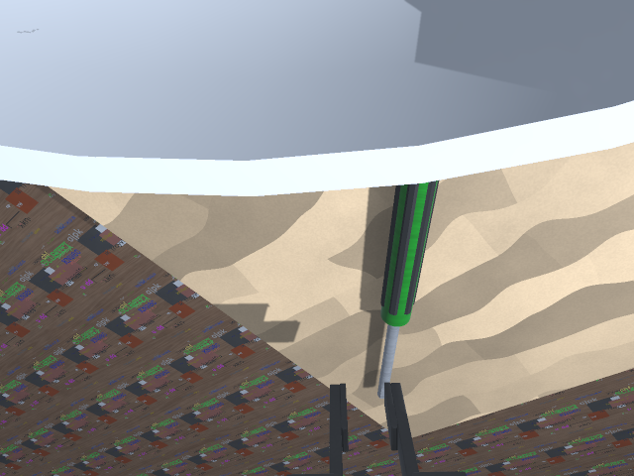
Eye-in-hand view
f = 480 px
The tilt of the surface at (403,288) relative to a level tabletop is 9°.
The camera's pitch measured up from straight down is 41°.
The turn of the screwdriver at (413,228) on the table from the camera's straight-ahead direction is 3°.
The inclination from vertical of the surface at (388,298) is 39°.
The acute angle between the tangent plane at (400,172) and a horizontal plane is 0°.
